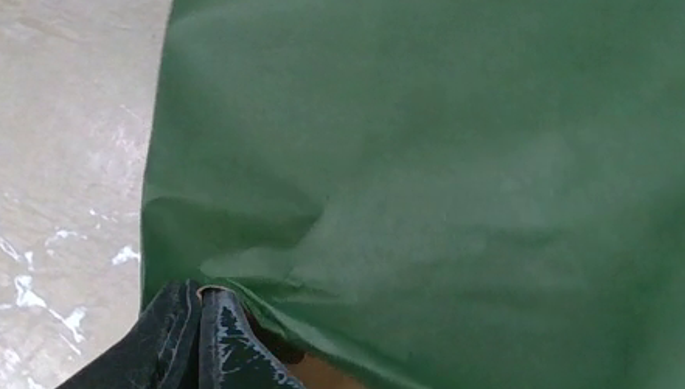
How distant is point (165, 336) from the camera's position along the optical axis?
0.103 metres

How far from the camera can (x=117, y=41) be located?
0.298 m

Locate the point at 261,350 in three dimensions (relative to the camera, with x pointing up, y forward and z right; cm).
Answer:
(-2.4, 10.1, -1.2)

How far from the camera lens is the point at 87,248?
292mm

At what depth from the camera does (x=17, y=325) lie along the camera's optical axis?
0.286m

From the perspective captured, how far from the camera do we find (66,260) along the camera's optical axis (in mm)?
291

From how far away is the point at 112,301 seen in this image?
29.3 centimetres

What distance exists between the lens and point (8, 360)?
28.5 cm

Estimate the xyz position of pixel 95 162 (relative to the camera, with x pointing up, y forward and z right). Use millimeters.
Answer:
(15, 294, -114)

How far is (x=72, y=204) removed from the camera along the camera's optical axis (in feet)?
0.958

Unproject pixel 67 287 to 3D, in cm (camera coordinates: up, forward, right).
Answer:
(-4.2, 29.0, -12.5)

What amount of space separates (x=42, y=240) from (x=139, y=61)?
9.4 centimetres

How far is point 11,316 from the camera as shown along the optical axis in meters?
0.286
